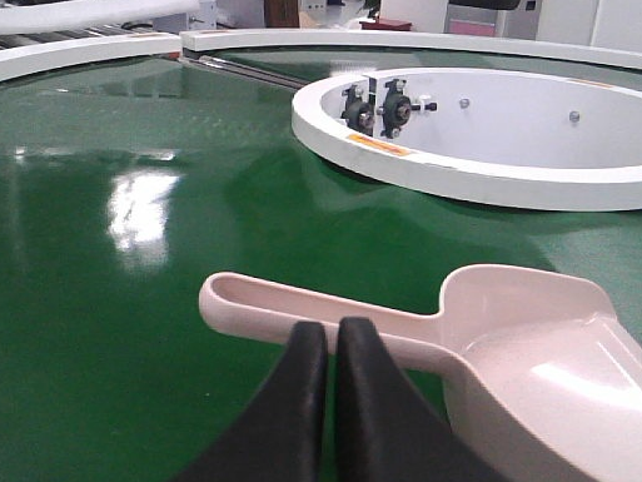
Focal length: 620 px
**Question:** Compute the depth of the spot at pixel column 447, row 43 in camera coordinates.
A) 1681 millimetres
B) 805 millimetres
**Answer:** A)

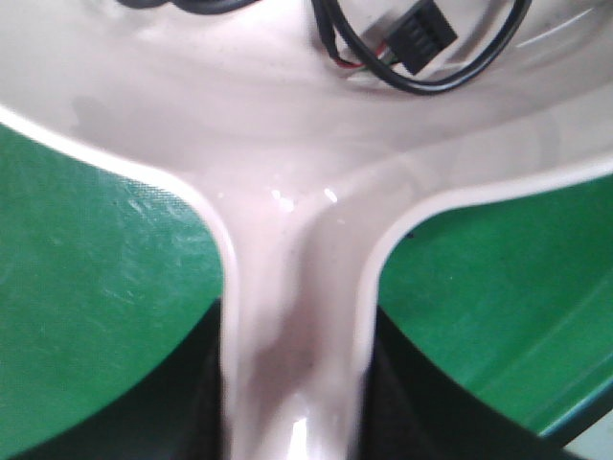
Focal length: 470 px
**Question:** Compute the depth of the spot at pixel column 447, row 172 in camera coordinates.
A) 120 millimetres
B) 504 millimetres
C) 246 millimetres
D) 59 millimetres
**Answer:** A)

